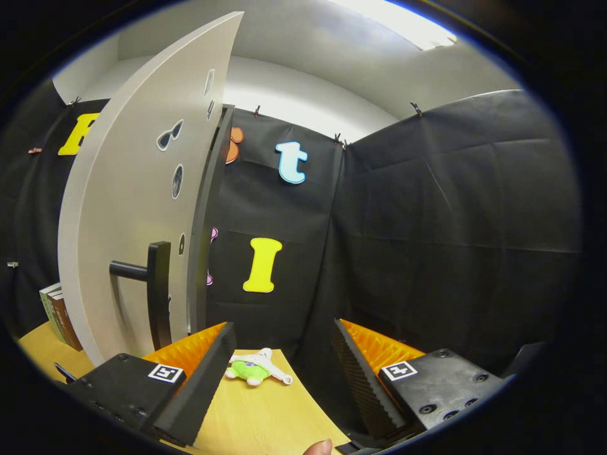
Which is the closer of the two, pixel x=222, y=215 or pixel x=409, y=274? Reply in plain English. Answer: Of pixel x=222, y=215 and pixel x=409, y=274, the shallower in depth is pixel x=409, y=274.
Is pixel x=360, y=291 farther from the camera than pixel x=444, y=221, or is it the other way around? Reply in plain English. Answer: Checking pixel x=360, y=291 against pixel x=444, y=221, the farther from the camera turns out to be pixel x=360, y=291.
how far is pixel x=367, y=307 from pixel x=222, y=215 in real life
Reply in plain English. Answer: Going straight from pixel x=222, y=215 to pixel x=367, y=307 covers 0.823 metres.
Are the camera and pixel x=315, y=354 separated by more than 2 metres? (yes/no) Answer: No
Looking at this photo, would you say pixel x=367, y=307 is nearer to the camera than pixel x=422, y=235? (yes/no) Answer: No
